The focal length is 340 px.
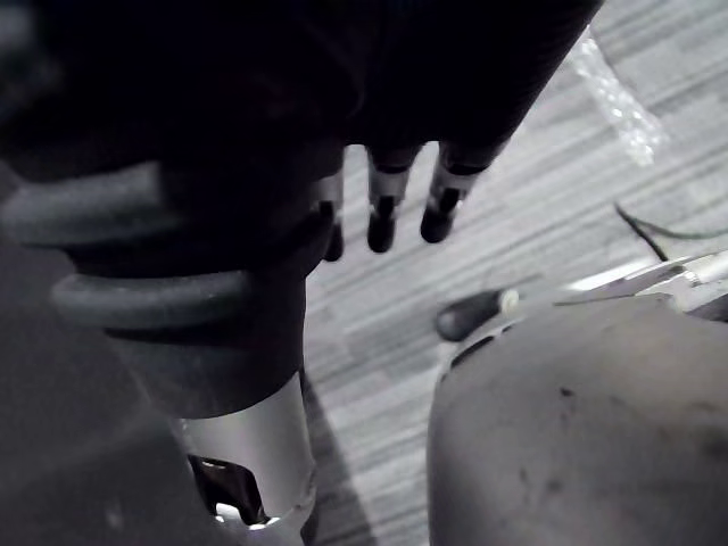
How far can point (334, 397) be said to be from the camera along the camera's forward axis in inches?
24.06

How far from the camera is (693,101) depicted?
0.51 metres

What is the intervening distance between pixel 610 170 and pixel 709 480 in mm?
584

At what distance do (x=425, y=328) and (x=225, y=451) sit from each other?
0.53 m

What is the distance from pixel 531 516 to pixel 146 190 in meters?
0.14

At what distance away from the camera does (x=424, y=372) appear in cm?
57.6

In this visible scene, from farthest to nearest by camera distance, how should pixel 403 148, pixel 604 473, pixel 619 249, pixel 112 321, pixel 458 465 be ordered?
pixel 619 249, pixel 458 465, pixel 604 473, pixel 403 148, pixel 112 321

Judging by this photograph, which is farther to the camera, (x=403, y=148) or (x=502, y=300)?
(x=502, y=300)

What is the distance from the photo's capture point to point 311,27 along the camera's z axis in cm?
3.8

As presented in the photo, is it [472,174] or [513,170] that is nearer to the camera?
[472,174]

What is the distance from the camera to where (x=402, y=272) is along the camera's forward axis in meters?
0.60

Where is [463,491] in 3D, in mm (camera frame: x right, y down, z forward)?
(44, 84, 139)

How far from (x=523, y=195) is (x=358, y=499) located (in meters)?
0.59

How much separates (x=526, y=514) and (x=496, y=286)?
49.0cm

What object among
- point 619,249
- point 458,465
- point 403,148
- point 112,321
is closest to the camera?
point 112,321

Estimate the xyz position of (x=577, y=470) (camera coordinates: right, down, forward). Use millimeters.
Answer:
(77, 63, 117)

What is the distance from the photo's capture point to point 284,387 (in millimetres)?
72

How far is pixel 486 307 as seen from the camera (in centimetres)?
55.4

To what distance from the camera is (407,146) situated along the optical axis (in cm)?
7.9

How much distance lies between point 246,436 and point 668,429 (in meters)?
0.14

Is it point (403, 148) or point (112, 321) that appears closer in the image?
point (112, 321)

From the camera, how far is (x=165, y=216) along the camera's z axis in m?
0.04

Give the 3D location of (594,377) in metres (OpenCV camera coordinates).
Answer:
(0.111, 0.042, 0.157)
